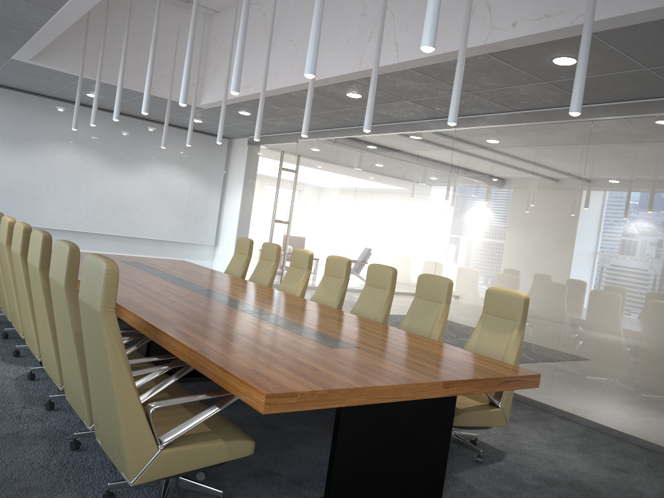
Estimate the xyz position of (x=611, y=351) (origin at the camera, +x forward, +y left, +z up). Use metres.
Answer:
(6.05, -2.94, -1.07)

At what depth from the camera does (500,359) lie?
16.4ft

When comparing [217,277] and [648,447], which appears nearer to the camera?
[648,447]

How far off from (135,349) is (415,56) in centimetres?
377

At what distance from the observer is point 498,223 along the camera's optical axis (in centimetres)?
732

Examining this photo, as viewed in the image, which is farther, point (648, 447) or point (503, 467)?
point (648, 447)

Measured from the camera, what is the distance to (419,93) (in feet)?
22.9

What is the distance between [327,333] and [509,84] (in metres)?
3.47

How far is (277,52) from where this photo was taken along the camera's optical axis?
781 cm

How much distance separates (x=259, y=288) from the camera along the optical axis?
6860mm

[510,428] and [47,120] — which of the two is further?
[47,120]

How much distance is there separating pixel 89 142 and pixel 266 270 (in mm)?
5701

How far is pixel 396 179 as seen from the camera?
29.2ft

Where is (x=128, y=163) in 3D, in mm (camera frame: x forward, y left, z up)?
(12058, 4263, 1788)

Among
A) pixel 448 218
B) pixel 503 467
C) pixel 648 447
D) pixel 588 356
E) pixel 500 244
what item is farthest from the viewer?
pixel 448 218

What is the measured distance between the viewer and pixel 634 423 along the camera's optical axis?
19.0 ft

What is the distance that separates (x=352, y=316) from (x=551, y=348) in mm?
2528

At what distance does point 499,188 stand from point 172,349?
5077 millimetres

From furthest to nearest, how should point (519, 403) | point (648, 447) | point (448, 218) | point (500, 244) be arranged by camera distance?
point (448, 218) → point (500, 244) → point (519, 403) → point (648, 447)

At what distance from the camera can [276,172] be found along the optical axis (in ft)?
38.5

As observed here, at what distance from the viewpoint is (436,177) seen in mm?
8241

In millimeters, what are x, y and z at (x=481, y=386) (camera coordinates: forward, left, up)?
(3720, -967, -887)

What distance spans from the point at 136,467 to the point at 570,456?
392 cm
